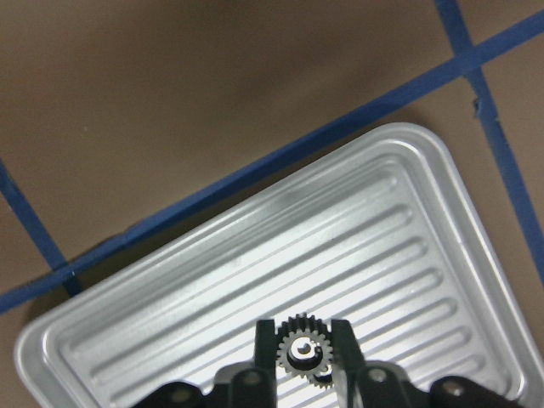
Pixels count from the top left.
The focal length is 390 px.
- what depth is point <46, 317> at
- 21 centimetres
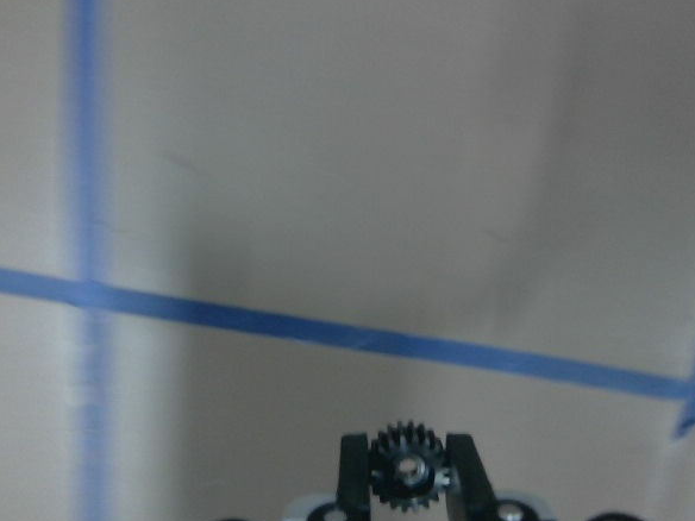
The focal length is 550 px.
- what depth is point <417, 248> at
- 22 centimetres
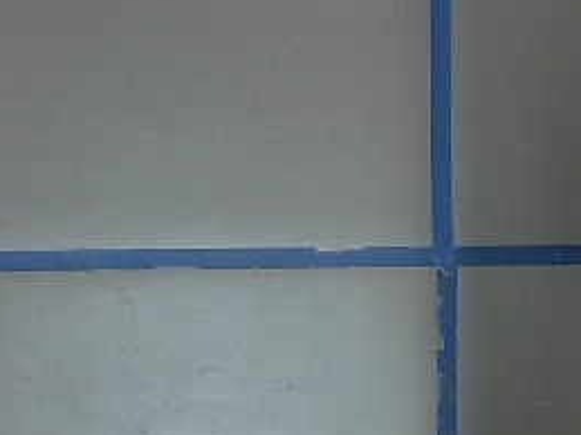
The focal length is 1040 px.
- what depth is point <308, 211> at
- 51 centimetres
